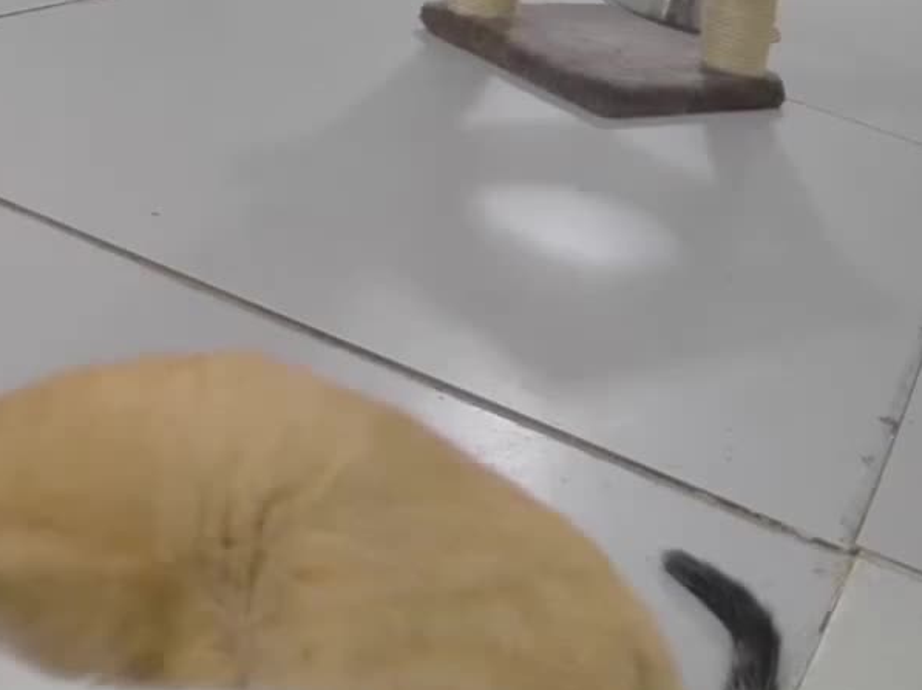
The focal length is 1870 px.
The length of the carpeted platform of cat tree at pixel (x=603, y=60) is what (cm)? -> 42.0cm
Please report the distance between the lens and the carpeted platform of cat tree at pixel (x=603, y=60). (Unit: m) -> 2.111m
